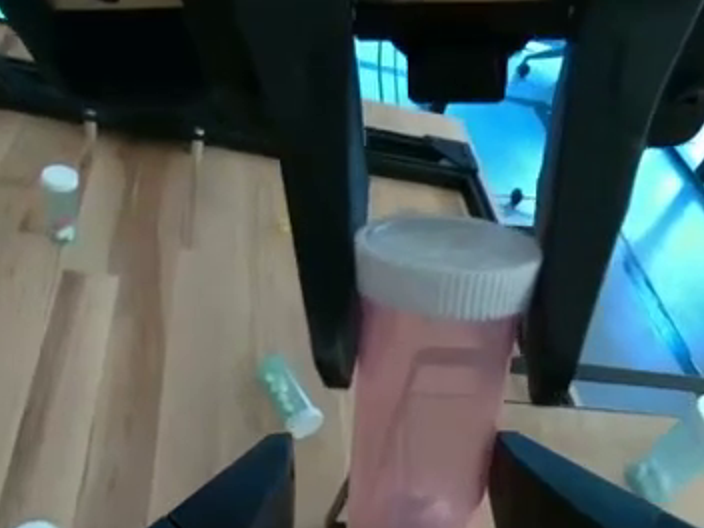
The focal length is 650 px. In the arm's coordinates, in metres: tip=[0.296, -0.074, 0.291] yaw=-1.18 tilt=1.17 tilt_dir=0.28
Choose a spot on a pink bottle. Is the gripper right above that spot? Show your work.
Pink bottle: at (427, 427)
Spot straight below the gripper: (403, 457)
Offset right in the picture ~ 0.000 m
Offset up in the picture ~ -0.003 m
Picture right, in the arm's axes = (cos(yaw), sin(yaw)) = (cos(-1.18), sin(-1.18)) = (0.381, -0.925)
Picture up, in the arm's axes = (-sin(yaw), cos(yaw)) = (0.925, 0.381)
Move = offset right * picture right + offset up * picture up = 0.000 * (0.381, -0.925) + (-0.003) * (0.925, 0.381) = (-0.003, -0.001) m
Goal = tip + move = (0.296, -0.074) + (-0.003, -0.001) = (0.293, -0.075) m
Length of the move = sqrt((-0.003)**2 + (-0.001)**2) = 0.003 m
Lined up (within 0.02 m)? 0.003 < 0.02, so yes
